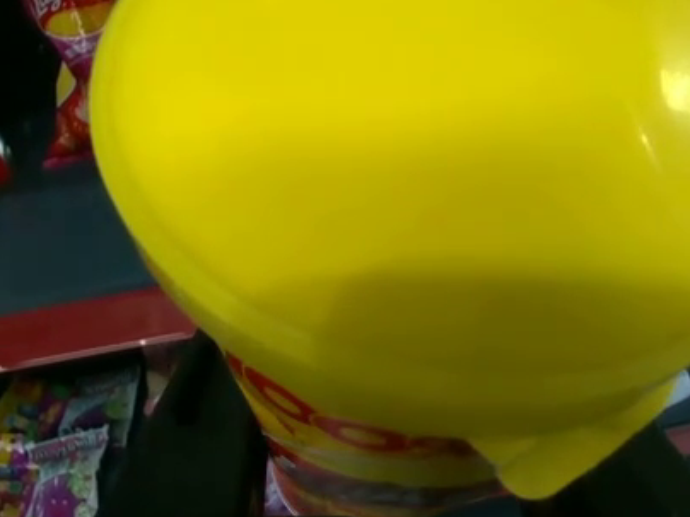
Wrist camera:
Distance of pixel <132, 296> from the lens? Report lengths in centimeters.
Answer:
35.6 centimeters
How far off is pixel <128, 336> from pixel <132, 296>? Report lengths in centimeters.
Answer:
2.7 centimeters
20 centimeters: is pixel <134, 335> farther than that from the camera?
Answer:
yes
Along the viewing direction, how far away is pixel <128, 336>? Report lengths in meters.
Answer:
0.359 meters
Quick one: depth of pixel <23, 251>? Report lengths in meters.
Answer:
0.407 meters
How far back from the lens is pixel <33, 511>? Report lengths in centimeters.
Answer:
66.5 centimeters
